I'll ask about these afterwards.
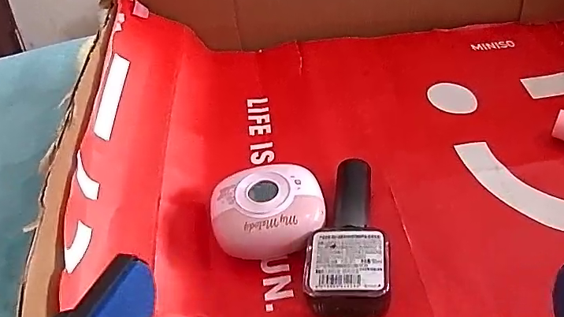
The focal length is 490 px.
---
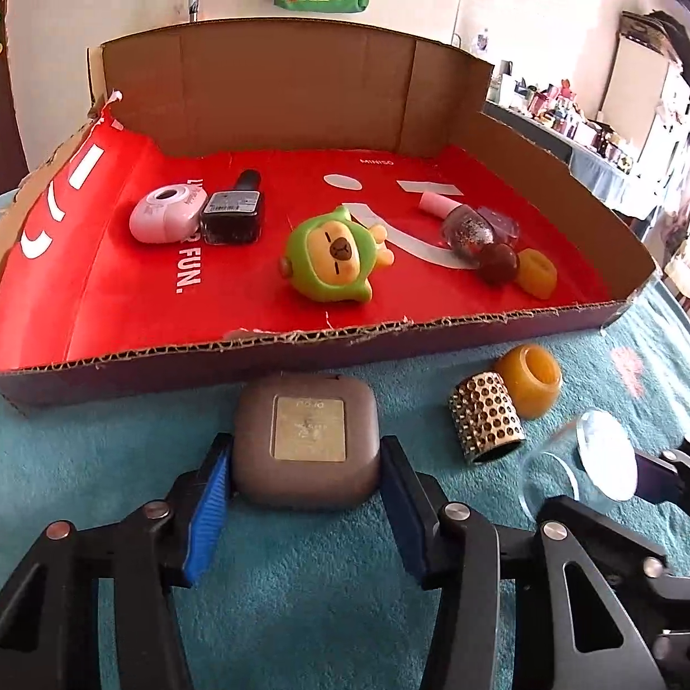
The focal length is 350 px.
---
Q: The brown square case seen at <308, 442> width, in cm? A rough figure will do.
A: 5 centimetres
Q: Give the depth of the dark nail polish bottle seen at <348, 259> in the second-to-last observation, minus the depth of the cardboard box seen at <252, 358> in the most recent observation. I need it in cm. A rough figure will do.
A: 8 centimetres
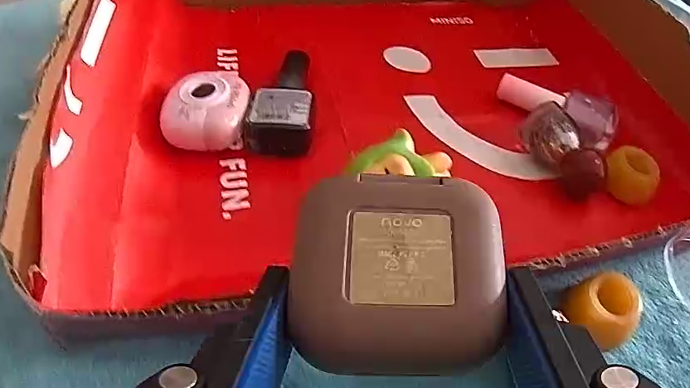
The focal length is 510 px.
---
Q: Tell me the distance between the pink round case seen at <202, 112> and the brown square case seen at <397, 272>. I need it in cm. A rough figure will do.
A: 17 centimetres
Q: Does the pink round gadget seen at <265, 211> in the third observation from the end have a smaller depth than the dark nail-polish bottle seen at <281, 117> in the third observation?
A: yes
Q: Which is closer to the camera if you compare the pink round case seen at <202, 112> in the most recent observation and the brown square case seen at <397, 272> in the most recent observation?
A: the brown square case
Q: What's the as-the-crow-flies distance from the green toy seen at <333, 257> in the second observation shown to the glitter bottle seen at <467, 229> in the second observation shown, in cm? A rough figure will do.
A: 11 centimetres
